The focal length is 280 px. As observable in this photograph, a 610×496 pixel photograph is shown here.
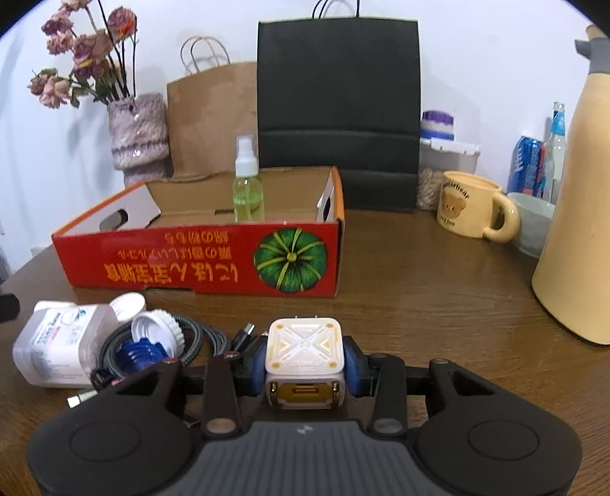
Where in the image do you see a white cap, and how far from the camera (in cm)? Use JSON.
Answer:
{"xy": [156, 328], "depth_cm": 16.2}

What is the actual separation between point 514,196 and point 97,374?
0.524 meters

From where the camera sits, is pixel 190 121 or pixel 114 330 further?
pixel 190 121

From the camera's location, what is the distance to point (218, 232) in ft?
0.700

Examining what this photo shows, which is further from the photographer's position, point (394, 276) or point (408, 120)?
point (408, 120)

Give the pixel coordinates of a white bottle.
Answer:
(57, 351)

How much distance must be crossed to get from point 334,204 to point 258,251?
0.296ft

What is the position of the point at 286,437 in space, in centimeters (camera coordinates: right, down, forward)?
(-0.4, 3.4, 5.3)

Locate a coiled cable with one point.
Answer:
[198,340]

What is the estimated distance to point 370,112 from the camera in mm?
365

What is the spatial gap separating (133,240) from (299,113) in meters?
0.307

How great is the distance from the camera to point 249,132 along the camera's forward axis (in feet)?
1.473

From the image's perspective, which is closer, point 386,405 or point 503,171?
point 386,405

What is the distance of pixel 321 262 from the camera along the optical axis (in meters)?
0.224

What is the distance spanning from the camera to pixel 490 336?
7.57 inches

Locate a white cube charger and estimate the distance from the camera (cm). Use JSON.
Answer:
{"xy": [305, 343], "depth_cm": 12.1}

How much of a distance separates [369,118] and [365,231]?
0.578 ft

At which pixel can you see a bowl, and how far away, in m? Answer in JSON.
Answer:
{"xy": [534, 225], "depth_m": 0.278}

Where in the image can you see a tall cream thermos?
[576, 229]

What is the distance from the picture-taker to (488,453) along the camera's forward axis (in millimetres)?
40

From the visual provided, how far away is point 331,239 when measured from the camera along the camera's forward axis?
212mm

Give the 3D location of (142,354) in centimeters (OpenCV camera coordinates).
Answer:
(-10.4, 5.0, 15.3)

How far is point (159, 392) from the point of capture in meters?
0.066
